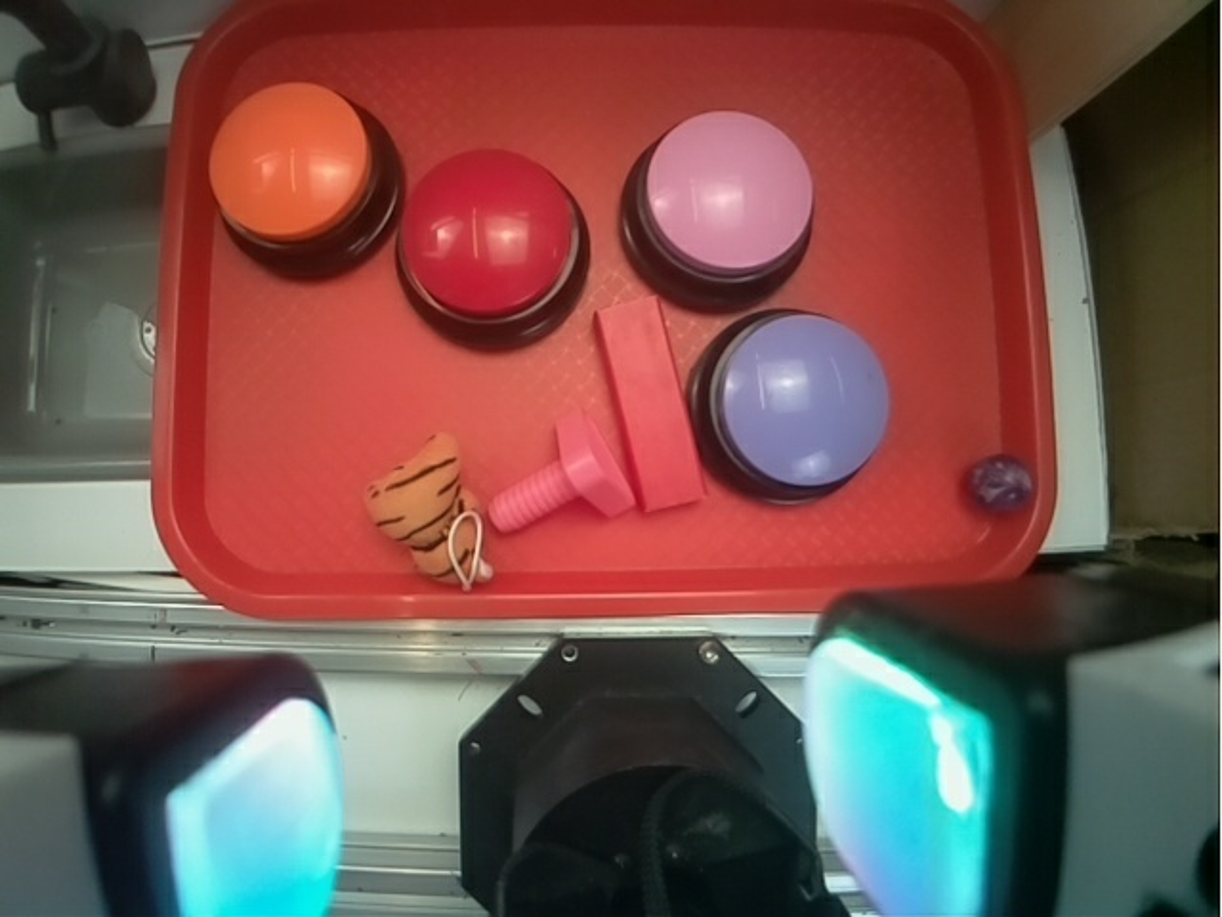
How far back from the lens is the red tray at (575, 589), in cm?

I'd say 28.4 centimetres.

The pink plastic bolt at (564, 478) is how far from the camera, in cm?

Depth: 28.2 centimetres.

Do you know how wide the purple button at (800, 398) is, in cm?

Close to 7.6 centimetres.

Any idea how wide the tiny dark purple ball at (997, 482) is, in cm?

I'd say 2.8 centimetres.

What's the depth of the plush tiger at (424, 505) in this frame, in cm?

Estimated at 27.7 centimetres.

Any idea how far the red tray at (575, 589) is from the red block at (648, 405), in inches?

Roughly 3.5 inches in a straight line.

